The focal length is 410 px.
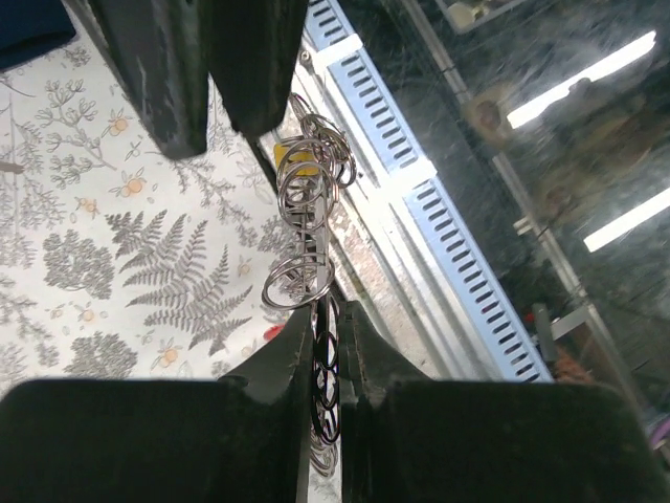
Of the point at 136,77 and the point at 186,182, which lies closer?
the point at 136,77

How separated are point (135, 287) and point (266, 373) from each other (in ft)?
1.061

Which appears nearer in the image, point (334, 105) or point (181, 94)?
point (181, 94)

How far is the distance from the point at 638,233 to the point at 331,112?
31.4cm

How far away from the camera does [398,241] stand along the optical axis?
0.373 meters

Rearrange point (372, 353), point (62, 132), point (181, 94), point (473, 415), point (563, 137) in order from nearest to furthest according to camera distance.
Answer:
point (473, 415) < point (181, 94) < point (372, 353) < point (62, 132) < point (563, 137)

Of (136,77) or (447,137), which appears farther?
(447,137)

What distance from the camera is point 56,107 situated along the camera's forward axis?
14.31 inches

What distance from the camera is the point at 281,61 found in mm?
72

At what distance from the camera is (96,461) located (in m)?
0.030

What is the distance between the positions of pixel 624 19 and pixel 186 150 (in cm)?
49.8

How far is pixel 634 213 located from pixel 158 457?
46.8 cm

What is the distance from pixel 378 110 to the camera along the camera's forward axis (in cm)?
37.9

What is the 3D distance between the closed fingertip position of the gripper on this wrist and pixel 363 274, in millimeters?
222

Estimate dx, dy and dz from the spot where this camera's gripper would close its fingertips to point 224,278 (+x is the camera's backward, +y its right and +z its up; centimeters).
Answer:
(-21.3, -9.7, 0.0)

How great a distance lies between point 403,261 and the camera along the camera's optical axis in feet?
1.219

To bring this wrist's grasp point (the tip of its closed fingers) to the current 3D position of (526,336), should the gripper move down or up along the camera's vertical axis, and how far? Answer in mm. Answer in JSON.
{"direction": "down", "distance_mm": 55}

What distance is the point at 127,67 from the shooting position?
6.3 cm

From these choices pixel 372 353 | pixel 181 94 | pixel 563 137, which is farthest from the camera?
pixel 563 137

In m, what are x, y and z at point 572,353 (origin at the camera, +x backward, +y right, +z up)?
(-0.375, 0.218, -0.090)

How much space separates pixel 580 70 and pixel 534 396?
18.19 inches

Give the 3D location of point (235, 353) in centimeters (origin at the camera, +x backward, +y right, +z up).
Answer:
(-35.9, -9.1, -8.5)

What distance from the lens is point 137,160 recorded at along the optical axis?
36.5 centimetres

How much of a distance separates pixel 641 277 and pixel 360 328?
393 millimetres

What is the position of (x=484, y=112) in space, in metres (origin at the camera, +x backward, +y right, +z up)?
(-0.384, 0.139, 0.137)

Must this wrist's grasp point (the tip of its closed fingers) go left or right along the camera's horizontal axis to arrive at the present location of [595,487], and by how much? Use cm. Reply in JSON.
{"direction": "right", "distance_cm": 2.2}

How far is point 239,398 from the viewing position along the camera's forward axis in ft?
0.114
